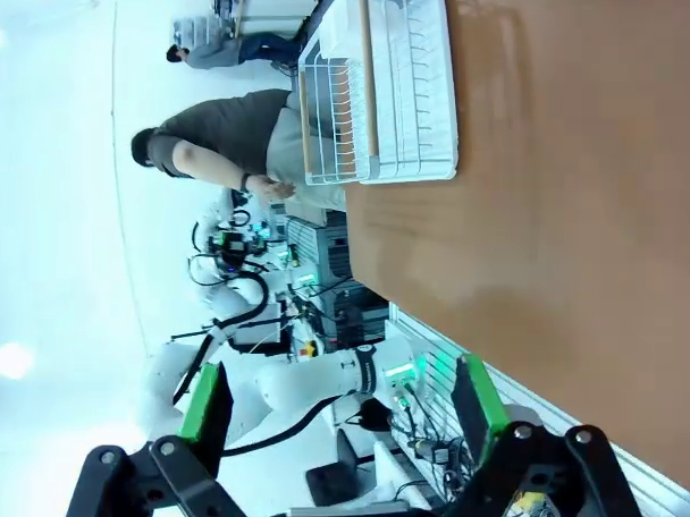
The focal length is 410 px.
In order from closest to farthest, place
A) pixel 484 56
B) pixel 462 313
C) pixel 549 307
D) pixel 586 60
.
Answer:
1. pixel 586 60
2. pixel 549 307
3. pixel 484 56
4. pixel 462 313

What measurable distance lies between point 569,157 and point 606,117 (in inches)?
2.73

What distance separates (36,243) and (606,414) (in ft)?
15.22

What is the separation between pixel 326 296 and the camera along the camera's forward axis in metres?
2.06

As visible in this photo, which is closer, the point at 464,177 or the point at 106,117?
the point at 464,177

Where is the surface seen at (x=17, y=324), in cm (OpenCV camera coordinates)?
(-359.8, 69.6, 344.8)

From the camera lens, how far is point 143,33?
3379 millimetres

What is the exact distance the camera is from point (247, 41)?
3610mm

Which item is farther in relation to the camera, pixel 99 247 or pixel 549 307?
pixel 99 247

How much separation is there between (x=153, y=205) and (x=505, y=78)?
156.16 inches

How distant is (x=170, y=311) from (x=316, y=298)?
261.6 centimetres

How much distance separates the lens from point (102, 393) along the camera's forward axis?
12.888 ft

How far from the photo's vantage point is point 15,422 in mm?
3514

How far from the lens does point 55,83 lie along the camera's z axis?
3158 millimetres

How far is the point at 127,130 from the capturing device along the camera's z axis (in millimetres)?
3560

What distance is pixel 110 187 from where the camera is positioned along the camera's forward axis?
11.855 ft

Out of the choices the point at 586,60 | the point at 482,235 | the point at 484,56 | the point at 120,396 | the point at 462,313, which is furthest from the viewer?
the point at 120,396

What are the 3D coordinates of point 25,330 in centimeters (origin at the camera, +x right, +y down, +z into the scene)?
(-351.5, 76.0, 349.7)

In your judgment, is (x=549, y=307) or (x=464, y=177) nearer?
(x=549, y=307)

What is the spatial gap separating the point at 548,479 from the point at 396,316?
103.2 centimetres

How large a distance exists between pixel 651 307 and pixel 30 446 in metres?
5.67

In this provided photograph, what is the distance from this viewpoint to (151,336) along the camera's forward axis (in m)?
4.04

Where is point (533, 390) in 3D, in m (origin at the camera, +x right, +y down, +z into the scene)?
(0.254, 0.176, 0.491)
